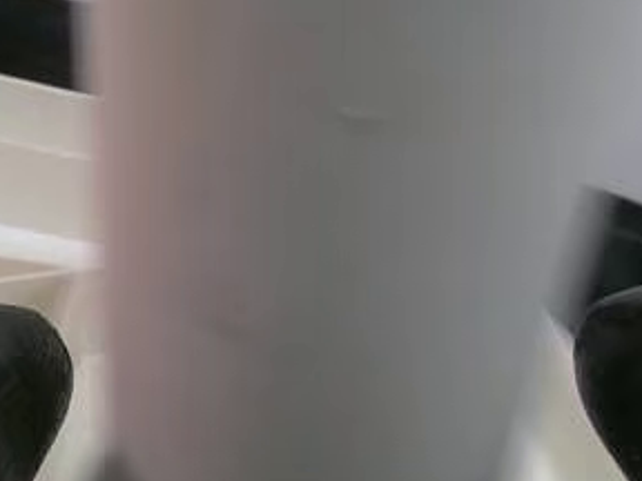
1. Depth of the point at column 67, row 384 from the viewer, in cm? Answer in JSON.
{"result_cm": 8.9}
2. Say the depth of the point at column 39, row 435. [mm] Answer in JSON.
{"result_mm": 84}
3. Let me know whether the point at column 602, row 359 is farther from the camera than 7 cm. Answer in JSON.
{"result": true}
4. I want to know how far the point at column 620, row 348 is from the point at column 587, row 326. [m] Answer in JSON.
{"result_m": 0.004}
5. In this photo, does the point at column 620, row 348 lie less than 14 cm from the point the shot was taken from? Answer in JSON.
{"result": true}
